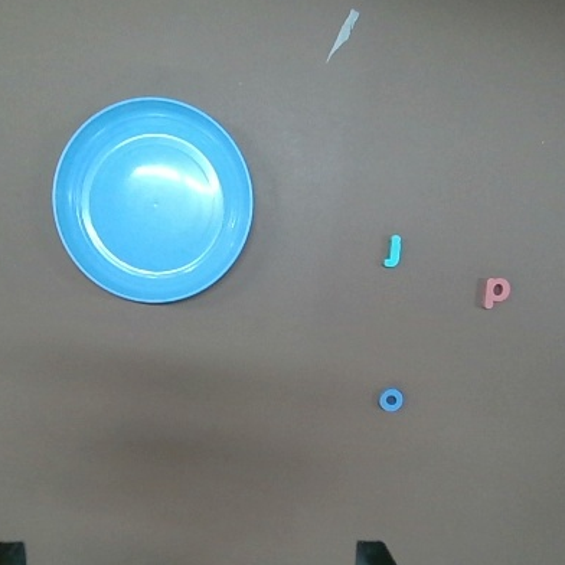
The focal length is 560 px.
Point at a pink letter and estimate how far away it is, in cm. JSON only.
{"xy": [497, 286], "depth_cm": 58.5}
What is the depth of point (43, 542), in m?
0.637
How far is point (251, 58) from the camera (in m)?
0.551
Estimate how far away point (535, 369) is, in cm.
60.1
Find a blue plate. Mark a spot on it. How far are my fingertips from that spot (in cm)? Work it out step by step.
Where the fingertips would meet: pixel (192, 553), depth ≈ 16.4 cm
Blue plate: pixel (152, 180), depth ≈ 56.5 cm
Ahead = object depth - fingertip depth = 56.5 - 16.4 = 40.1 cm
Right of the fingertips ≈ -6.6 cm
Down from the fingertips ≈ -22.5 cm
Straight-line distance = √(ahead² + right² + down²) = √(40.1² + (-6.6)² + (-22.5)²) = 46.5 cm
